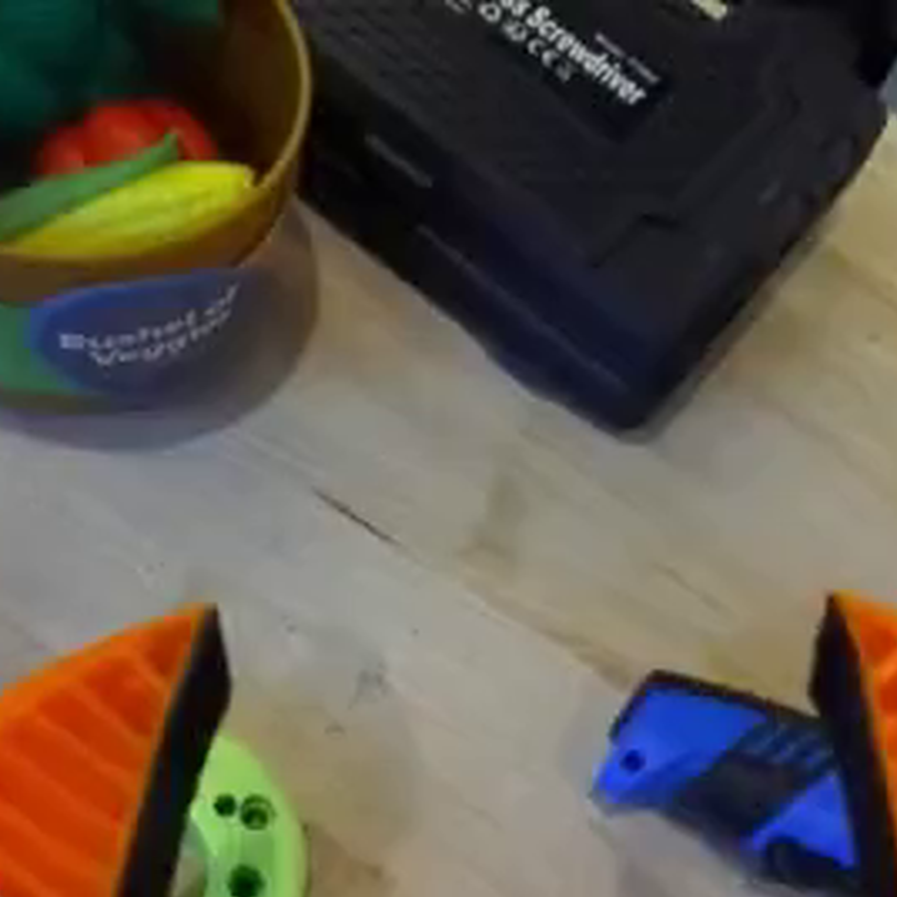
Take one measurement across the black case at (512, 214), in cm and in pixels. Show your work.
Real size ≈ 17.4 cm
Endpoints: (326, 214), (818, 214)
Size in pixels = 818 - 326 = 492 px
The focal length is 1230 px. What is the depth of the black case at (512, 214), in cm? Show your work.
Distance = focal length * real size / size in pixels = 1230 * 17.4 / 492 = 43.5 cm
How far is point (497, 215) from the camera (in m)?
0.390
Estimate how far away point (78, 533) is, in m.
0.376
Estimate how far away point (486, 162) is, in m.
0.394
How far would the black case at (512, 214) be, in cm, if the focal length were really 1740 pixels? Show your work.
Distance = focal length * real size / size in pixels = 1740 * 17.4 / 492 = 61.5 cm
